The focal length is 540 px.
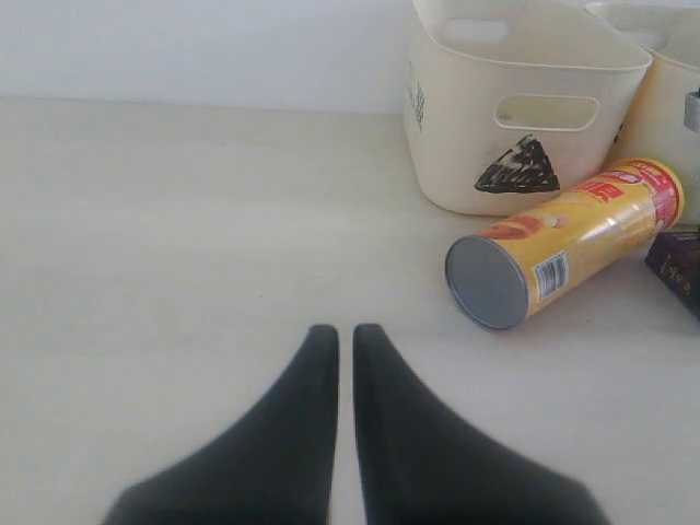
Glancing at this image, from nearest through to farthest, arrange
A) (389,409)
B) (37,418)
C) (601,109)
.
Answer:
(389,409) < (37,418) < (601,109)

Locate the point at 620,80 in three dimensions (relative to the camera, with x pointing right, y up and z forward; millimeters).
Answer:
(199, 115, 396)

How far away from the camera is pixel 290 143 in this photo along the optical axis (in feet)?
1.92

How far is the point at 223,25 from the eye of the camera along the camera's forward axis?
1.944ft

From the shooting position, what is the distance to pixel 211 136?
58.3cm

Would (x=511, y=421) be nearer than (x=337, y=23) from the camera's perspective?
Yes

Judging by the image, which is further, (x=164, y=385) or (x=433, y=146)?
(x=433, y=146)

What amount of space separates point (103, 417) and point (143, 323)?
0.234ft

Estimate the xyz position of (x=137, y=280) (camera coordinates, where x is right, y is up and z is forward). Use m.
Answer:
(-0.151, -0.030, 0.389)

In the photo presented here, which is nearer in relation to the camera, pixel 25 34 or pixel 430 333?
pixel 430 333

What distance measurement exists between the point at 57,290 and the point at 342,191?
25.1 cm

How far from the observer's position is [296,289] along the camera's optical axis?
39.3cm

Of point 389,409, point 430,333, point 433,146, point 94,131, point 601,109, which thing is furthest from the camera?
point 94,131

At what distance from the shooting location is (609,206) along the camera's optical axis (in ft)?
1.26

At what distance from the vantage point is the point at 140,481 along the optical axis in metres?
0.27

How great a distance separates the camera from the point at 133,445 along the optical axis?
286mm

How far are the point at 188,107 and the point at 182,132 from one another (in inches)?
2.69

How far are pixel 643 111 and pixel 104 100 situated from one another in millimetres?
567

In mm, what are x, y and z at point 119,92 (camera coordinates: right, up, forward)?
(-266, 170, 634)

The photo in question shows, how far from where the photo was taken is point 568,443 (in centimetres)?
30.7

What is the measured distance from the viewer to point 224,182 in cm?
50.9

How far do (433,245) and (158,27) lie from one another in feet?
1.28

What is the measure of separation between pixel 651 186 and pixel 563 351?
0.504 feet
